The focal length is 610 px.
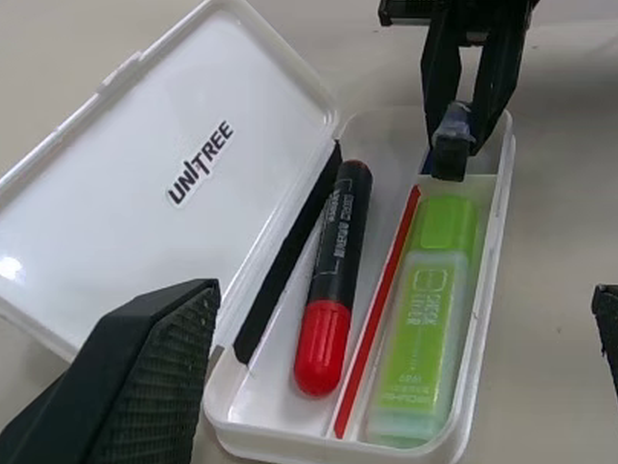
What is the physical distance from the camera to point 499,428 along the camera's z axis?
18.3cm

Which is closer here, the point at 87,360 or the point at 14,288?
the point at 87,360

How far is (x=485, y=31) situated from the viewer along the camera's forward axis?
0.871 feet

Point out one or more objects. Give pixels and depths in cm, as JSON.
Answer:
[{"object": "black strip", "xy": [285, 265], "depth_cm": 25.9}]

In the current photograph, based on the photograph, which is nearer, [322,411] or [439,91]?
[322,411]

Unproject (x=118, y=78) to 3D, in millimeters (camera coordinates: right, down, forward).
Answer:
(-68, -55, 227)

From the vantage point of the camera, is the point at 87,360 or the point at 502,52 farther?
the point at 502,52

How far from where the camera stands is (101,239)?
21.0 cm

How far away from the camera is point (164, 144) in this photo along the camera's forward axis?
9.46 inches

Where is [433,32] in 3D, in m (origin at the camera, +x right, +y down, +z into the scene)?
(0.056, -0.089, 0.269)

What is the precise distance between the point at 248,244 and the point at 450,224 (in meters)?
0.084

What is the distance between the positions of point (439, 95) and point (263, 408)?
0.152 meters

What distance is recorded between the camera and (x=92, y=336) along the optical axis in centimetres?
7.5

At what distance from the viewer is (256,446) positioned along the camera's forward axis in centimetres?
19.4

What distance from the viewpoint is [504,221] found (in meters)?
0.247

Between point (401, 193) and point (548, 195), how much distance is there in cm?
6.6

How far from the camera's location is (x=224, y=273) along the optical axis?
0.242 metres

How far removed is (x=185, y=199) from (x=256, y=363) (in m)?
0.069
